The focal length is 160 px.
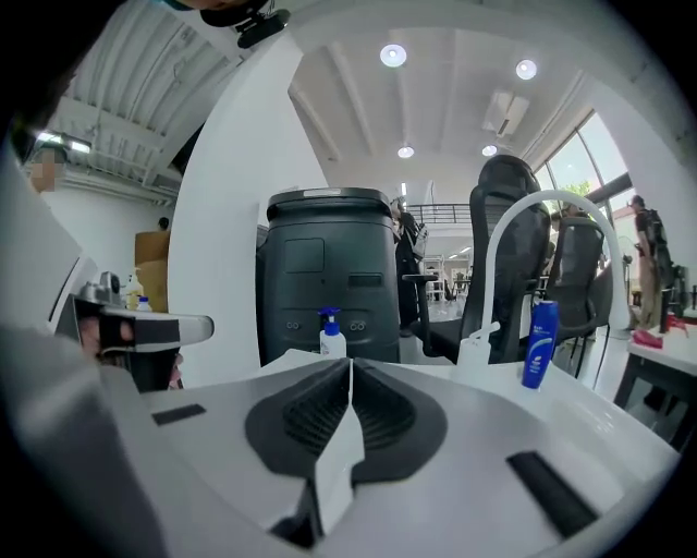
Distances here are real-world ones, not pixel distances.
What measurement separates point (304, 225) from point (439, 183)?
646.1 centimetres

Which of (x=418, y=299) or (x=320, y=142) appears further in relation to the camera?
(x=320, y=142)

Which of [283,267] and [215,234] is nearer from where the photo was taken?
[215,234]

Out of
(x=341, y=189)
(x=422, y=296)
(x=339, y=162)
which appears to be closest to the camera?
(x=341, y=189)

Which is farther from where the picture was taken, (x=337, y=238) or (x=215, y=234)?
(x=337, y=238)

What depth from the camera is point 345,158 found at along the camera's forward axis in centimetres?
532.8

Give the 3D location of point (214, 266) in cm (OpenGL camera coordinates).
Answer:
(-40.8, 3.4, -40.5)

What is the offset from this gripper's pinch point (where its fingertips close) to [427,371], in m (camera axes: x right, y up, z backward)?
(0.182, -0.162, -0.224)

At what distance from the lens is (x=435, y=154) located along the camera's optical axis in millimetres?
4582

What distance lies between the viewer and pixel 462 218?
535.6 cm

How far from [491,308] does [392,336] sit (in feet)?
1.345

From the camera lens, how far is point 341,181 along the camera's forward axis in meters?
5.616

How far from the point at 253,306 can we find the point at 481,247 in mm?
817

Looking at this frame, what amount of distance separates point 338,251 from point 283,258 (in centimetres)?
20.8

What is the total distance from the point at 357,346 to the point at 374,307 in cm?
15.1

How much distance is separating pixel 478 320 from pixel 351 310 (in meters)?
0.469

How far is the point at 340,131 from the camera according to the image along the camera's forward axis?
4166 millimetres

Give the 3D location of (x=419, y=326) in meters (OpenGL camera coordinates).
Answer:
(0.336, -0.238, -0.758)

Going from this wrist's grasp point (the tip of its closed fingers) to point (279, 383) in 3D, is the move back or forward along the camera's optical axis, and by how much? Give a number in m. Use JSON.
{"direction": "back", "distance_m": 0.039}

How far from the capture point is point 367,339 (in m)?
0.573

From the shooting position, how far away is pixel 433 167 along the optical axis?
4.811m

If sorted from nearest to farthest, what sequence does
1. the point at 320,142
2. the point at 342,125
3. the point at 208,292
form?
the point at 208,292 → the point at 342,125 → the point at 320,142

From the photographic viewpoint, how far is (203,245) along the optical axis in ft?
1.209

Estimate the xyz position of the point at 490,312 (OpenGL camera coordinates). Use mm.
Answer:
(244, -60, -235)

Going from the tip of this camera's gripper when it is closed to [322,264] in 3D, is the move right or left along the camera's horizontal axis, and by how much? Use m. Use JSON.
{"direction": "left", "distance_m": 0.095}

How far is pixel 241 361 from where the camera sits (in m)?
0.474

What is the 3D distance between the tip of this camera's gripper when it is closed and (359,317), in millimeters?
477
